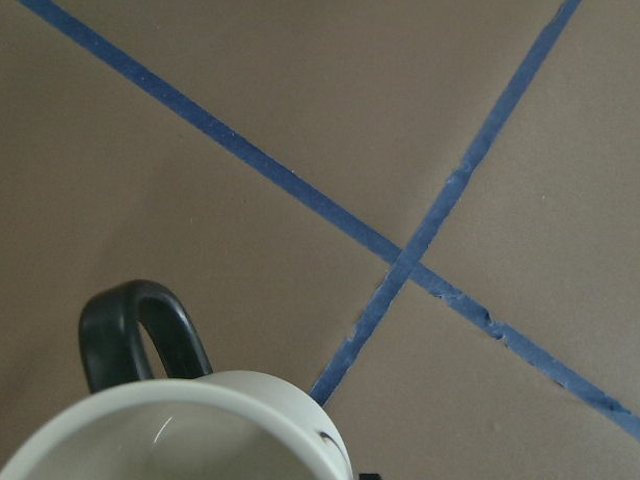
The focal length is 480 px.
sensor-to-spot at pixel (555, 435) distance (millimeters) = 238
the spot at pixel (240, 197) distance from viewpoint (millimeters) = 236
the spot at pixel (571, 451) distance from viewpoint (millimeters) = 238
